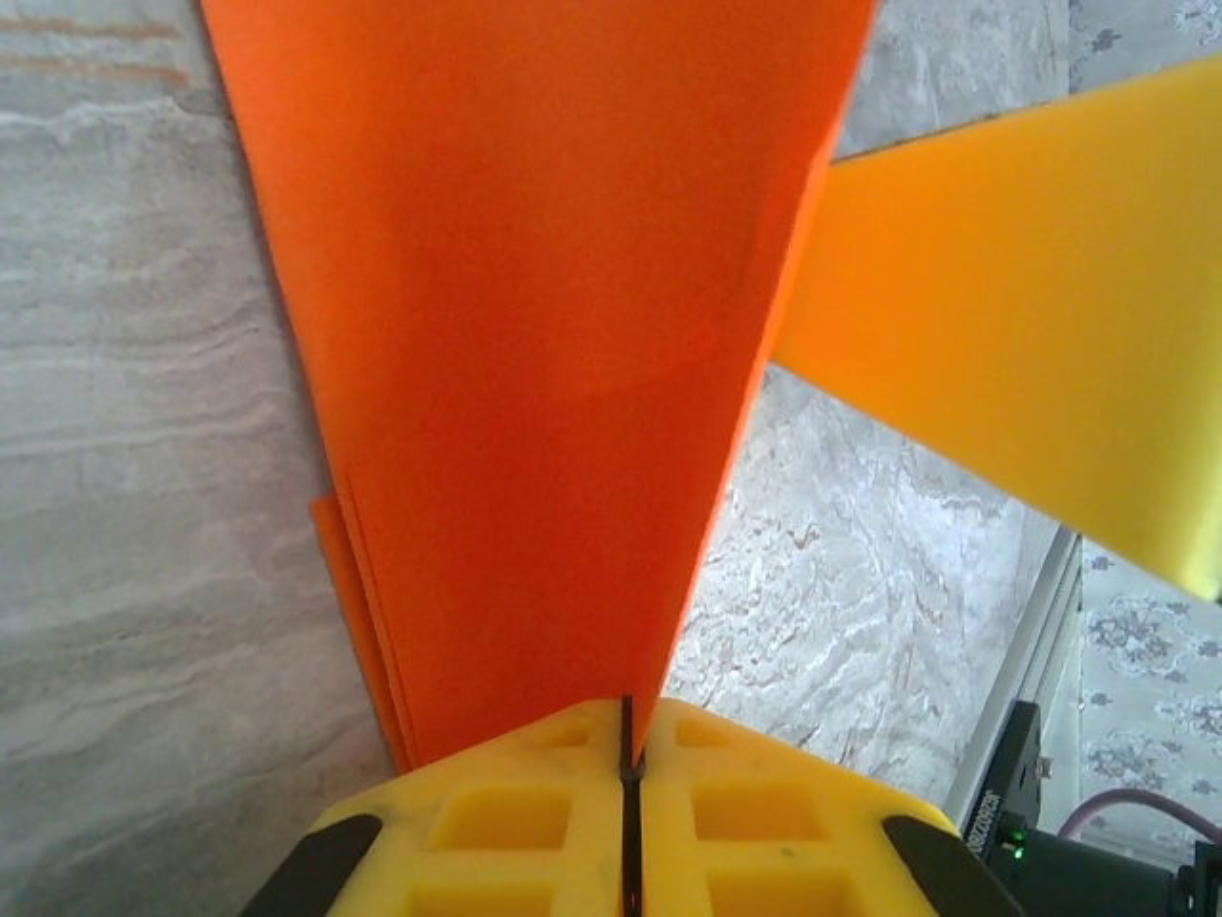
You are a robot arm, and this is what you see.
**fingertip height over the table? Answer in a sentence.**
I'd estimate 1.6 cm.

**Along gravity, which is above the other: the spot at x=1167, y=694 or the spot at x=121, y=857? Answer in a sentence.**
The spot at x=1167, y=694 is higher.

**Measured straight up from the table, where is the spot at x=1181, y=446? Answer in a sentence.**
It's 6.9 cm up.

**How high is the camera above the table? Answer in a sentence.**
The camera is at 7.1 cm.

